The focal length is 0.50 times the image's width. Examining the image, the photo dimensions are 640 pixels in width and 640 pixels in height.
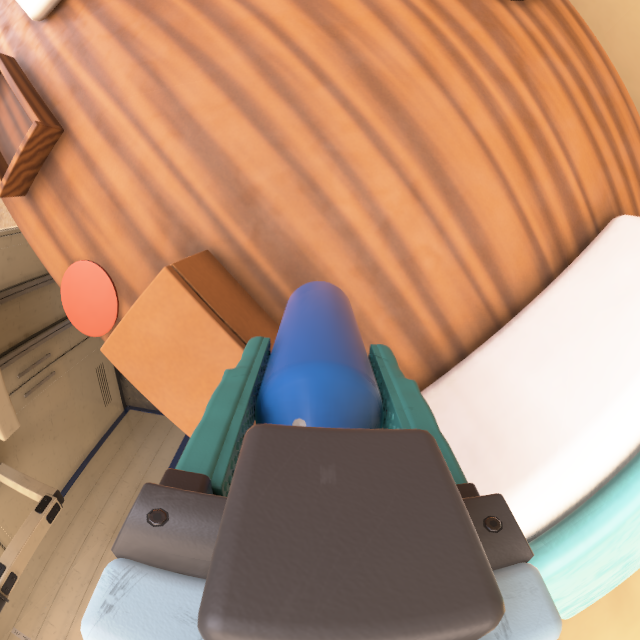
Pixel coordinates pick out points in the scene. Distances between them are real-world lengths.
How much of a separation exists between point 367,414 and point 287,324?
0.253 ft

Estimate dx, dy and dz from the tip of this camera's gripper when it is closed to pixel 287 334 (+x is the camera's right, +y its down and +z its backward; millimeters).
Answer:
(-15, -12, 16)

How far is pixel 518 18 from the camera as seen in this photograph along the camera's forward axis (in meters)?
0.211

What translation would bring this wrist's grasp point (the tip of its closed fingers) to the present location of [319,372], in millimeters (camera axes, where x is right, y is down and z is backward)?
(0, 0, 58)

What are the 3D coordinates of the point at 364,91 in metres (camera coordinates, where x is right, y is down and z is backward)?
(0.045, -0.230, -0.261)

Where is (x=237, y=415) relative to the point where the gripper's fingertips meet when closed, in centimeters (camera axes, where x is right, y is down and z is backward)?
(-2.7, 1.3, 6.8)

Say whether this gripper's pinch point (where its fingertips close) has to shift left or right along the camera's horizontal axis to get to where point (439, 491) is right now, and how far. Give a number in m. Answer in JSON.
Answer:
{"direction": "right", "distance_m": 0.016}

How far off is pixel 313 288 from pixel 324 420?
0.134 meters

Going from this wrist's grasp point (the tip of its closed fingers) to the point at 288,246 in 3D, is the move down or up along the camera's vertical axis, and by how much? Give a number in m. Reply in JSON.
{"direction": "up", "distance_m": 0.093}

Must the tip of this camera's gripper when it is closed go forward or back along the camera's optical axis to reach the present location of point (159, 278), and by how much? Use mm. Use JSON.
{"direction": "forward", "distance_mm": 52}

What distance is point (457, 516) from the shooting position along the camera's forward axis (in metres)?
0.032

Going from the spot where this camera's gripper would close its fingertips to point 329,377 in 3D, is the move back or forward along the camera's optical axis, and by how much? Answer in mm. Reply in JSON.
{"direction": "back", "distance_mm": 59}

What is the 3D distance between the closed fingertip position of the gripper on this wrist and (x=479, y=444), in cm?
17.7

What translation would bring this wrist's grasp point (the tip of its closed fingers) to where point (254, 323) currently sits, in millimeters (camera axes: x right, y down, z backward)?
(-60, -15, -123)

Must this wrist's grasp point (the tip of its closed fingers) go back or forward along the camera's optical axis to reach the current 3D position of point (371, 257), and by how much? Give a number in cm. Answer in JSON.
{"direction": "forward", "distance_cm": 15.2}

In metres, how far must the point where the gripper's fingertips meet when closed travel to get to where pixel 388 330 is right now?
0.194

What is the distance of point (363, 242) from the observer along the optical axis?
31.4 cm

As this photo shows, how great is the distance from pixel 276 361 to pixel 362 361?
35 millimetres

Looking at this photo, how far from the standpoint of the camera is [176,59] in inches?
9.43

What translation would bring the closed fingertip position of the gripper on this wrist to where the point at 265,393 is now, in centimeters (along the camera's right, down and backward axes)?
(-2.0, 0.8, 5.4)
